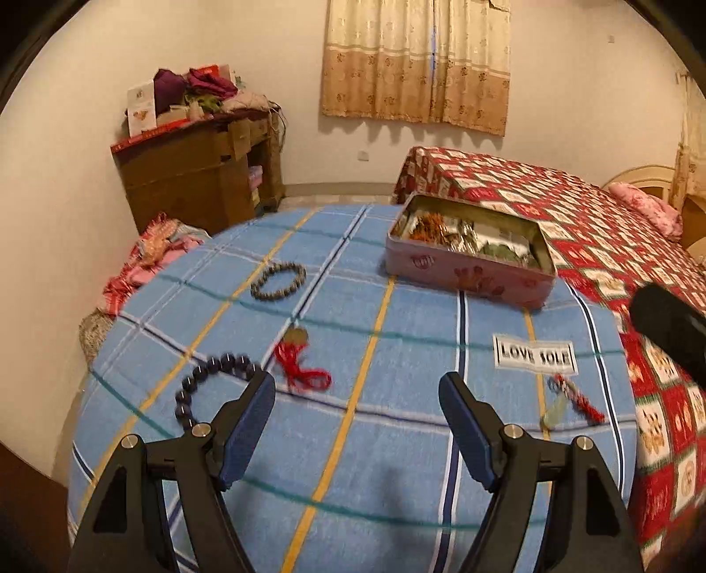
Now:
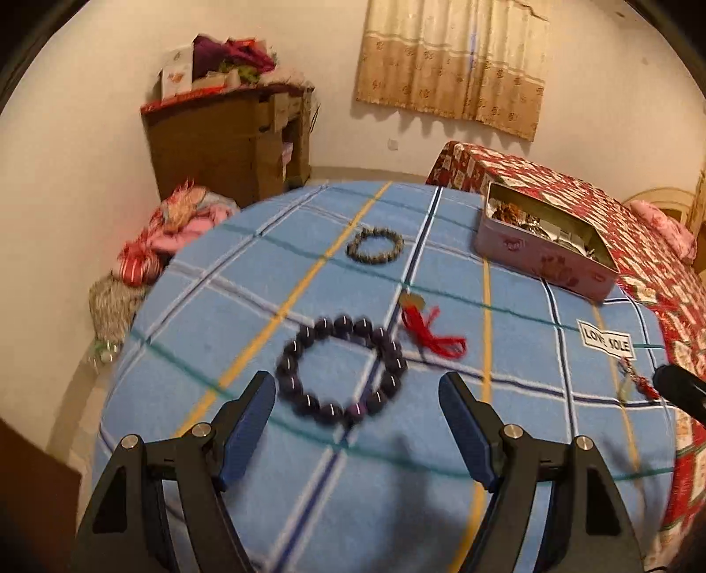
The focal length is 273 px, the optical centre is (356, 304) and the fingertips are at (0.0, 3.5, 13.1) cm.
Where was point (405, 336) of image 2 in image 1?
[279, 370]
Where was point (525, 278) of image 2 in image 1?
[436, 296]
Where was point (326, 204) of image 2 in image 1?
[246, 243]
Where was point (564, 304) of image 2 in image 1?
[481, 319]
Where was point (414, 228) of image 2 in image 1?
[323, 257]
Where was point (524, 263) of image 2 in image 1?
[439, 278]
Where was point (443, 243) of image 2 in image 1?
[349, 269]
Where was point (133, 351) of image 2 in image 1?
[92, 387]
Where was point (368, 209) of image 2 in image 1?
[283, 243]
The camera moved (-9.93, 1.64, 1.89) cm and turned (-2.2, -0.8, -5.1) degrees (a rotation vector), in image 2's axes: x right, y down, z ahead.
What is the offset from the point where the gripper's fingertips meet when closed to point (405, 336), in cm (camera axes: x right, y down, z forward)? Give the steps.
In image 1: (279, 370)
Lens distortion: small
Without the rotation = (279, 370) rotated by (2.2, 0.8, 5.1) degrees = (279, 352)
Disparity in x = 279 - 405 = -126 px
Pixels from centre = 279 - 356 = -77 px
Depth = (focal length × move right - pixels from centre × move ahead) / disparity = (273 × (-9.93) - (-77) × 1.89) / (-126) = (-2710.89 - (-145.53)) / (-126) = -2565.36 / (-126) = 20.4 cm
Right of the camera = (x - centre x) × depth / focal length = (405 - 356) × 20.4 / 273 = 3.7 cm
Down from the camera = (y - centre y) × depth / focal length = (336 - 304) × 20.4 / 273 = 2.4 cm
Offset = (right, down, depth) - fingertips = (3.7, 2.4, 20.4) - (0.0, 3.5, 13.1) = (3.7, -1.1, 7.3) cm
Would the fingertips close on that exact spot? no
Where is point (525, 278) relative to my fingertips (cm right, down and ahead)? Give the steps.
In image 1: (436, 296)
Lens distortion: too large to triangulate
Depth by eye ≈ 26.2 cm
Right of the camera ≈ 19.0 cm
Down from the camera ≈ -2.9 cm
Offset = (right, down, depth) - fingertips = (19.0, -2.9, 26.2) - (0.0, 3.5, 13.1) = (19.0, -6.4, 13.1) cm
Would the fingertips close on that exact spot? no
